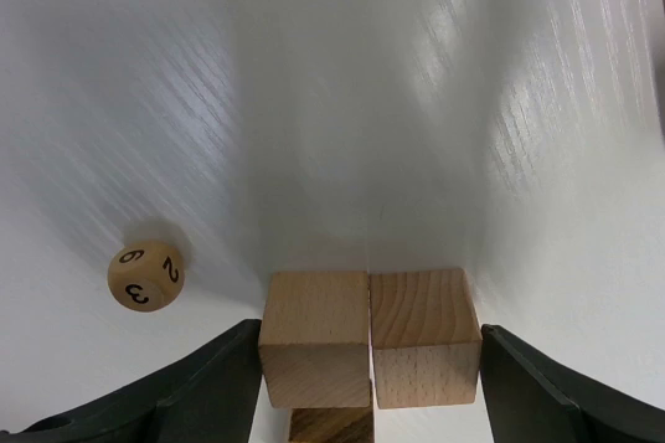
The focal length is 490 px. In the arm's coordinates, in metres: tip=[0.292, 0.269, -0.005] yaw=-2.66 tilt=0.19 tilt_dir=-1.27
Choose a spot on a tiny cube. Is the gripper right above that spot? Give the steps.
Tiny cube: pixel (426, 333)
Spot straight below the gripper: (367, 332)
Offset right in the image ≈ 0.016 m
Offset up in the image ≈ 0.011 m
Image right, in the arm's axes = (cos(yaw), sin(yaw)) = (cos(-2.66), sin(-2.66)) = (-0.886, -0.463)
Image up, in the arm's axes = (-sin(yaw), cos(yaw)) = (0.463, -0.886)
Move = offset right × image right + offset up × image up = 0.016 × (-0.886, -0.463) + 0.011 × (0.463, -0.886) = (-0.009, -0.017) m
New position = tip + move = (0.292, 0.269) + (-0.009, -0.017) = (0.283, 0.252) m
Distance to move = √((-0.009)² + (-0.017)²) = 0.019 m
Lined up (within 0.02 m)? 0.019 < 0.02, so yes
